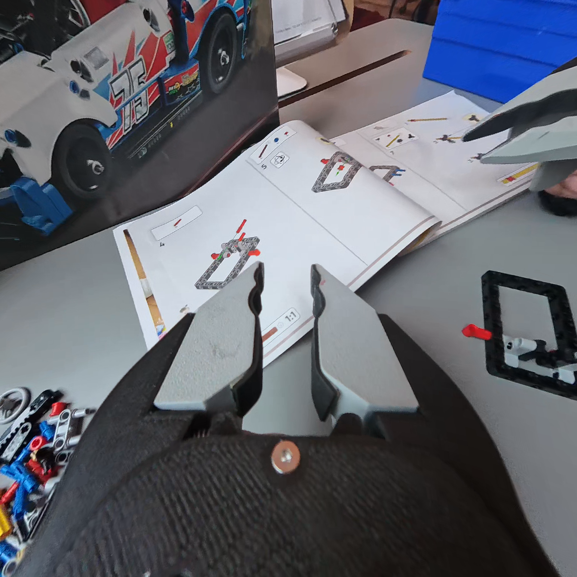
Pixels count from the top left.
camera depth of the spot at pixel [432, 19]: 222 centimeters
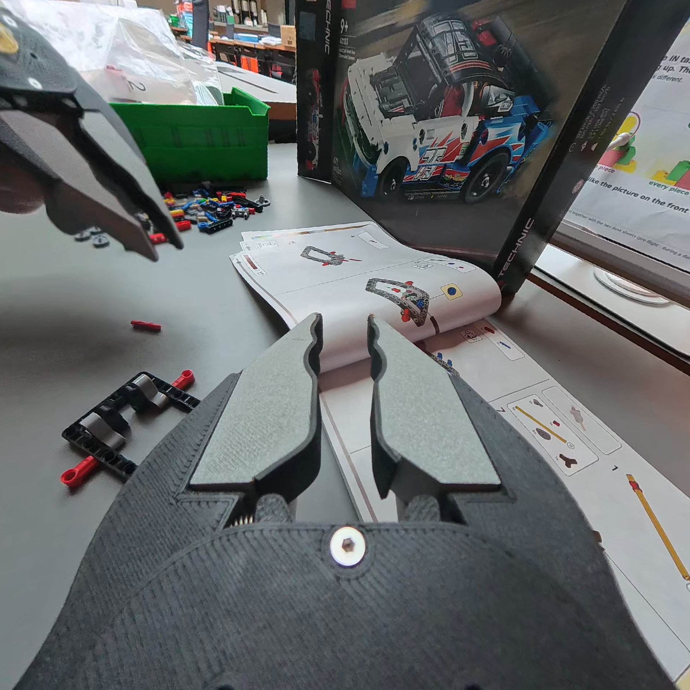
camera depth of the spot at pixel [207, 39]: 240 centimeters
